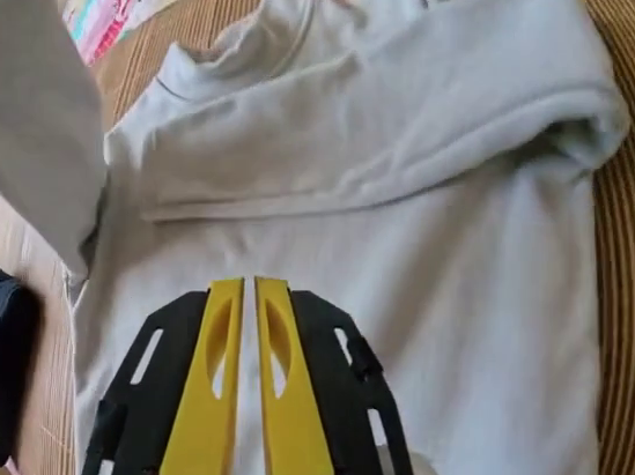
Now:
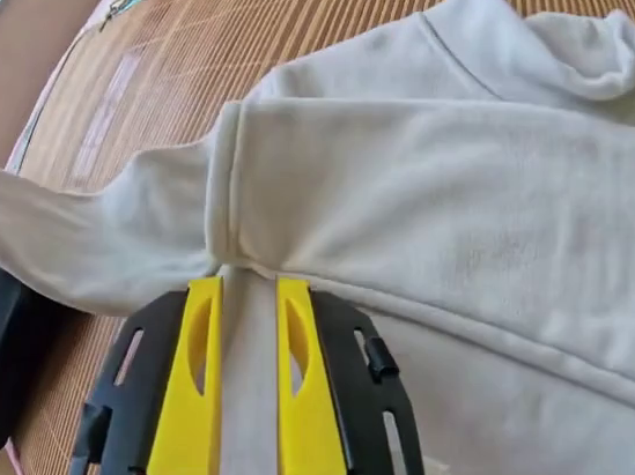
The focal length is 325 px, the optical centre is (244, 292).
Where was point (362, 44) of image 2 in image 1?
[141, 106]
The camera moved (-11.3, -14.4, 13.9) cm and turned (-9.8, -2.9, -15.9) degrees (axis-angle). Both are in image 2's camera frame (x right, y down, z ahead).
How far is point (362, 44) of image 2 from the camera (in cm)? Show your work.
In image 1: (141, 106)
Lens distortion: too large to triangulate
Estimated depth ≈ 17.0 cm
